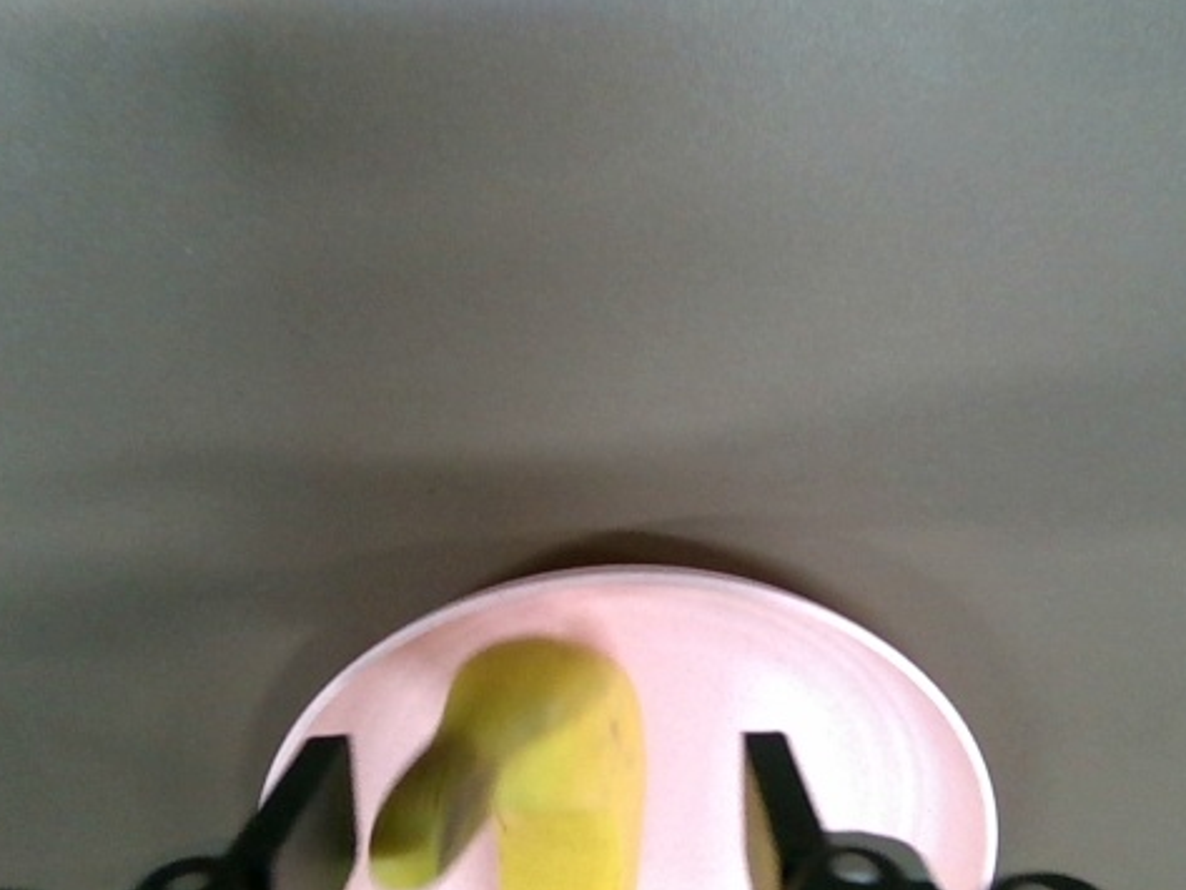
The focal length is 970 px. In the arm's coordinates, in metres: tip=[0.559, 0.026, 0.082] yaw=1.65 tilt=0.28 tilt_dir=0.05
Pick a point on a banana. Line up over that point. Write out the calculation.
Banana: pixel (537, 745)
Going straight down, the gripper lands at: (556, 685)
Error right in the image ≈ -0.003 m
Error up in the image ≈ -0.006 m
Image right, in the arm's axes = (cos(yaw), sin(yaw)) = (cos(1.65), sin(1.65)) = (-0.079, 0.997)
Image up, in the arm's axes = (-sin(yaw), cos(yaw)) = (-0.997, -0.079)
Move = error right × image right + error up × image up = -0.003 × (-0.079, 0.997) + (-0.006) × (-0.997, -0.079) = (0.006, -0.003) m
New position = tip + move = (0.559, 0.026) + (0.006, -0.003) = (0.565, 0.023) m
Length of the move = √(0.006² + (-0.003)²) = 0.007 m
Lined up already (within 0.02 m)? 0.007 < 0.02, so yes
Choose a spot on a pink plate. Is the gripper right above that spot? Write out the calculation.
Pink plate: pixel (725, 658)
Going straight down, the gripper lands at: (556, 685)
Error right in the image ≈ 0.040 m
Error up in the image ≈ -0.029 m (measured in the arm's xy plane; from this camera angle, the point appears above the landing spot)
Image right, in the arm's axes = (cos(yaw), sin(yaw)) = (cos(1.65), sin(1.65)) = (-0.079, 0.997)
Image up, in the arm's axes = (-sin(yaw), cos(yaw)) = (-0.997, -0.079)
Move = error right × image right + error up × image up = 0.040 × (-0.079, 0.997) + (-0.029) × (-0.997, -0.079) = (0.026, 0.042) m
New position = tip + move = (0.559, 0.026) + (0.026, 0.042) = (0.585, 0.068) m
Length of the move = √(0.026² + 0.042²) = 0.049 m
Lined up (within 0.02 m)? 0.049 ≥ 0.02, so no
